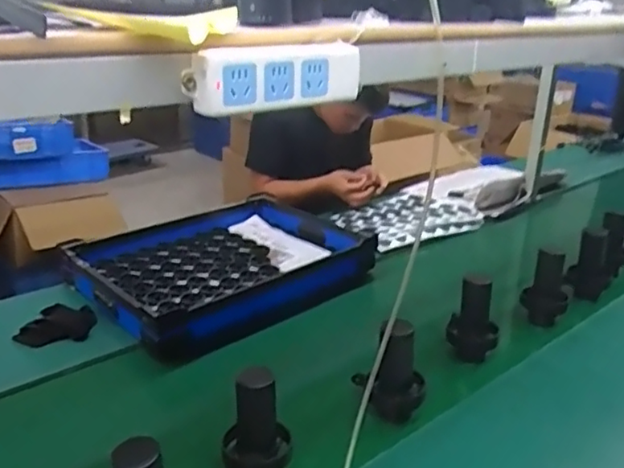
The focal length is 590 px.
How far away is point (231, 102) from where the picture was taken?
50.7cm

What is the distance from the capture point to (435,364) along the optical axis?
113.1cm

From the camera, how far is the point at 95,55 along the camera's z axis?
46.8 cm

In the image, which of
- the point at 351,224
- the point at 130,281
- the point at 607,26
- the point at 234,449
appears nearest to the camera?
the point at 234,449

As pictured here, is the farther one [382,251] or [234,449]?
[382,251]

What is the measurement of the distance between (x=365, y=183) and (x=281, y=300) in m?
0.727

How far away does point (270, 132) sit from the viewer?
1904 mm

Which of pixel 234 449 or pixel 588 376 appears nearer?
pixel 234 449

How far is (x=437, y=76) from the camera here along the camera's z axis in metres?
0.722

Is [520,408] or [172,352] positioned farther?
[172,352]

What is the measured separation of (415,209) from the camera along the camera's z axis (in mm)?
1918

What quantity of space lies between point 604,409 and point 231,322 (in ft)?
2.289

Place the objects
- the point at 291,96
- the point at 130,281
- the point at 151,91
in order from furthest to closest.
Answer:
the point at 130,281
the point at 291,96
the point at 151,91

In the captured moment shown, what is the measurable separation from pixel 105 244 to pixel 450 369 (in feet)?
2.840

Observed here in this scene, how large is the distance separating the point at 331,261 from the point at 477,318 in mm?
375

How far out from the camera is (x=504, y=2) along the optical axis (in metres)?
0.852

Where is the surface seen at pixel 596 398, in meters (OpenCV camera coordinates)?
(0.503, 0.291, 1.053)

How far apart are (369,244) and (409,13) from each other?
0.711 meters

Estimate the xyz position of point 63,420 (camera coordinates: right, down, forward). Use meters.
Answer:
(-0.429, 0.322, 1.028)

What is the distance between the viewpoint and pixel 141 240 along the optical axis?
1.530m

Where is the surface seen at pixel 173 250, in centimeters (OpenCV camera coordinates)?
(-35.4, 4.2, 152.0)

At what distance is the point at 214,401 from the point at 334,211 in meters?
1.011

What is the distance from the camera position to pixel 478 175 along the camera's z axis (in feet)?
7.641
